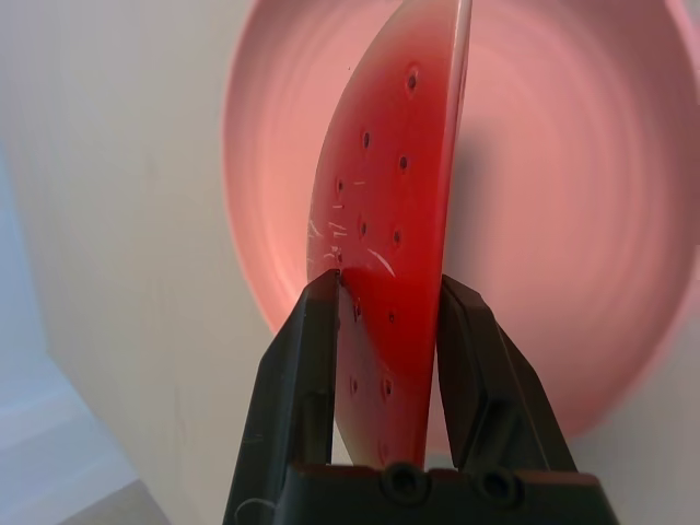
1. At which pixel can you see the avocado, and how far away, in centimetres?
not visible
2. Depth to the watermelon wedge at (394, 219), please.
roughly 10.3 cm
3. Report the point-to-point distance between the point at (293, 173) and the point at (588, 272).
roughly 13.8 cm
